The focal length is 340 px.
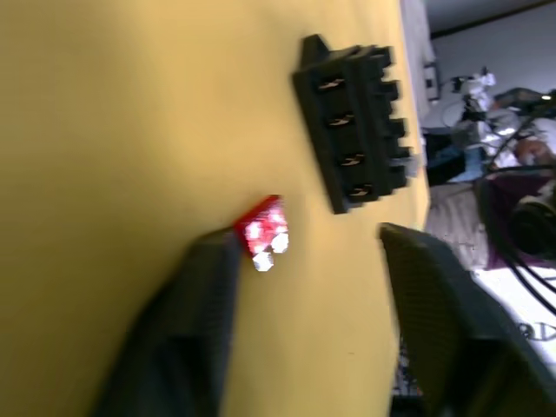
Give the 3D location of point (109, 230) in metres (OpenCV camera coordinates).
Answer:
(-0.032, 0.004, 0.064)

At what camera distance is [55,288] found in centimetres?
5.6

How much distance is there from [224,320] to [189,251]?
0.019 meters

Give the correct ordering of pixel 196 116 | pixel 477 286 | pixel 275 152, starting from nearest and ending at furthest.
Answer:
pixel 477 286, pixel 196 116, pixel 275 152

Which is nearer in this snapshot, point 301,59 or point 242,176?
point 242,176

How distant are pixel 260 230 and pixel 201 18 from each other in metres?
0.060

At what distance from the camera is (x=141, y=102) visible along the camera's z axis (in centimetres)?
7.4

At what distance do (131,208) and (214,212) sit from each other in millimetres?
24

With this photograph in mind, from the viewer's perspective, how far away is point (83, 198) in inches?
2.41

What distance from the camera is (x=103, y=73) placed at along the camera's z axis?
6.7 cm

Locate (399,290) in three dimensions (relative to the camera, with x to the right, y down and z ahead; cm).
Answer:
(2.9, 2.0, 8.3)

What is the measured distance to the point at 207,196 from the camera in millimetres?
87

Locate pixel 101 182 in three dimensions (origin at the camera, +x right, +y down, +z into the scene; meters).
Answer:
(-0.033, -0.005, 0.064)

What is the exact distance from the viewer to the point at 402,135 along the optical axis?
0.153 meters

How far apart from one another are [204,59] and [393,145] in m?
0.092

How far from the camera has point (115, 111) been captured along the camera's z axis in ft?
0.224

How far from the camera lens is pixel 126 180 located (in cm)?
6.9

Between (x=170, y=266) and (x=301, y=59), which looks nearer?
(x=170, y=266)

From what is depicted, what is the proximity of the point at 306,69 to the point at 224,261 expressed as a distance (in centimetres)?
9.7

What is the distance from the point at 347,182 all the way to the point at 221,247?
96 mm

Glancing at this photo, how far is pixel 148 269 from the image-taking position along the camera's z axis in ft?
0.229

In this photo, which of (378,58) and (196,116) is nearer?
(196,116)

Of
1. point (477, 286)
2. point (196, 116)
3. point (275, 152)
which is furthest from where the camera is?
point (275, 152)
